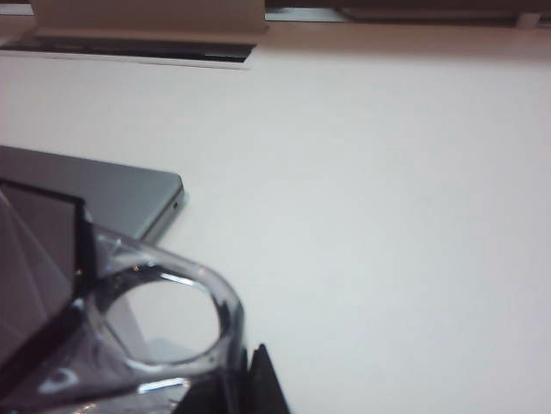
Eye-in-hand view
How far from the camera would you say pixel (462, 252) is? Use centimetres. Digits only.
24.1
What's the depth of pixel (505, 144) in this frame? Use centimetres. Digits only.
31.7
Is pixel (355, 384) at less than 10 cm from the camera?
No.
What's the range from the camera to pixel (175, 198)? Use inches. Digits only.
10.9
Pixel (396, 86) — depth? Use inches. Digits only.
15.7
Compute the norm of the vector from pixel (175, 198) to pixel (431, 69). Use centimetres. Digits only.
31.1
